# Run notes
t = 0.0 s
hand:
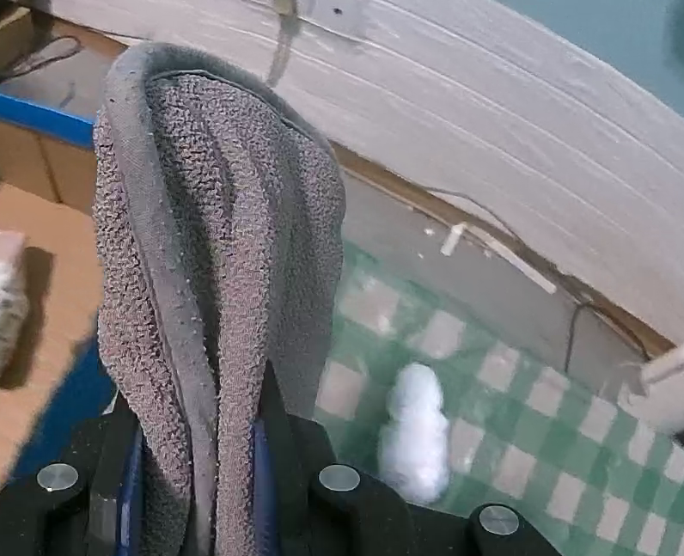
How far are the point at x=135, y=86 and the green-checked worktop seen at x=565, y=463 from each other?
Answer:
419 millimeters
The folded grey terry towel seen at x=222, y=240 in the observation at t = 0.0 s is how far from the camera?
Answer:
101 millimeters
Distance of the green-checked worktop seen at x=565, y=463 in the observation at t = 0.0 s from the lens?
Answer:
389 millimeters
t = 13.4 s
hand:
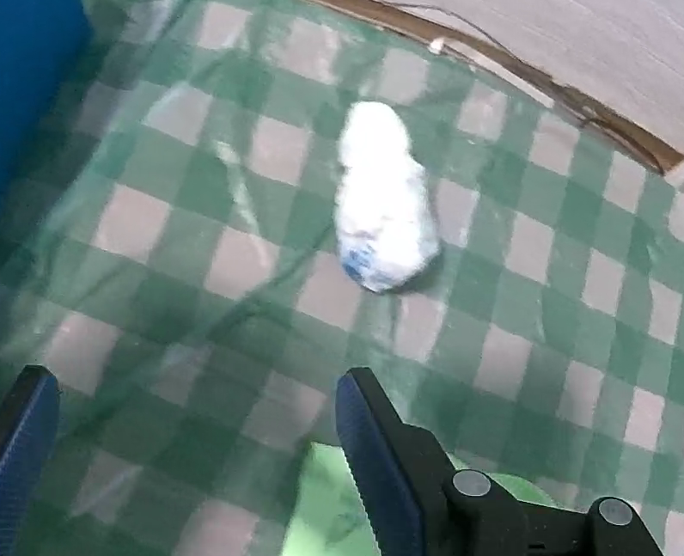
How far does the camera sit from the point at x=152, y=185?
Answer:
249 millimeters
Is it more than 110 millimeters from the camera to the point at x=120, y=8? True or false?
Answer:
True
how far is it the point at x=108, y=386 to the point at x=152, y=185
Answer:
102 millimeters
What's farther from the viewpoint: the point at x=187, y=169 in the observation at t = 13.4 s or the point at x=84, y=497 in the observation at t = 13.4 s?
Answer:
The point at x=187, y=169 in the observation at t = 13.4 s
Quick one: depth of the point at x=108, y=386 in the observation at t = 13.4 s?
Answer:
222 millimeters
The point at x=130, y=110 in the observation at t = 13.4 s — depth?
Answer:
251 millimeters
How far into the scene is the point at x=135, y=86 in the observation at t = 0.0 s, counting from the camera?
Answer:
87 millimeters
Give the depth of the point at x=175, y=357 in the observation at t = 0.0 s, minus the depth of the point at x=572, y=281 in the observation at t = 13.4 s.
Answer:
-212 millimeters
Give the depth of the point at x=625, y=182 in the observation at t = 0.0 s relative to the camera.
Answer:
729 millimeters
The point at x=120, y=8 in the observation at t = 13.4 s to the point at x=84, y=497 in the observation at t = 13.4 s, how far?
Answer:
282 millimeters
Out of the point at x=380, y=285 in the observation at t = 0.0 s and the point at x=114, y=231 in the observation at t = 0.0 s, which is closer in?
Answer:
The point at x=114, y=231 in the observation at t = 0.0 s
